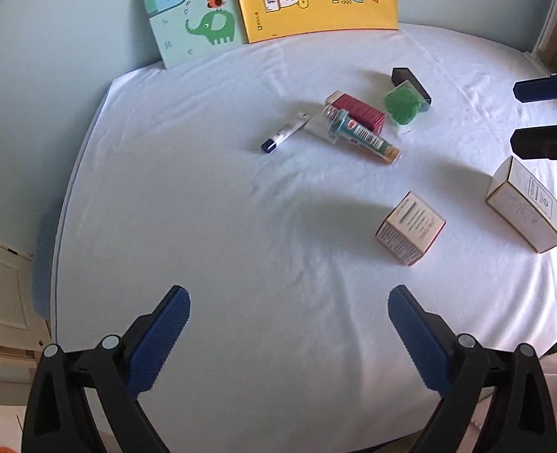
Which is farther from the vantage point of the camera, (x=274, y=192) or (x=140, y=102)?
(x=140, y=102)

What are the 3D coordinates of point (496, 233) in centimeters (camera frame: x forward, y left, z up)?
(20.4, -25.0, -0.7)

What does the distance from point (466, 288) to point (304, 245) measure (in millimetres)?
174

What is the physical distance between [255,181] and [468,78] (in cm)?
45.9

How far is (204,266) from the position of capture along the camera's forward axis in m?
0.244

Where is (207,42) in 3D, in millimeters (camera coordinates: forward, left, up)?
(380, 146, 364)

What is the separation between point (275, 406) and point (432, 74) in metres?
0.537

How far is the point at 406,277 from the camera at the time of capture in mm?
207

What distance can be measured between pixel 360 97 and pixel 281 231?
0.737 ft

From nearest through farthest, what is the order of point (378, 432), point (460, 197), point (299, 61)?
point (378, 432) < point (460, 197) < point (299, 61)

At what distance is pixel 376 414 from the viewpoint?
0.162 m

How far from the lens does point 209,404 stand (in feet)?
0.605

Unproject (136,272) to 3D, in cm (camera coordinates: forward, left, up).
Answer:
(25.5, 16.7, -5.3)

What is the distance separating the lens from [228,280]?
0.234 meters

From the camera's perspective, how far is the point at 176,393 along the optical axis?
191mm

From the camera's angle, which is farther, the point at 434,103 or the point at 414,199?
the point at 434,103

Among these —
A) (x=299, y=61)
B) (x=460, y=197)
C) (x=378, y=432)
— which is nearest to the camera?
(x=378, y=432)

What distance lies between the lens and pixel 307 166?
0.273 m

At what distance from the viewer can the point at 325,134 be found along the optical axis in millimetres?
279

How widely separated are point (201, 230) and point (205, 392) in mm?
169

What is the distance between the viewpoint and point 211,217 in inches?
10.56

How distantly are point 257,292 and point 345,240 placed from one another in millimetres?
96

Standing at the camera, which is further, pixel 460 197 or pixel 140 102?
pixel 140 102
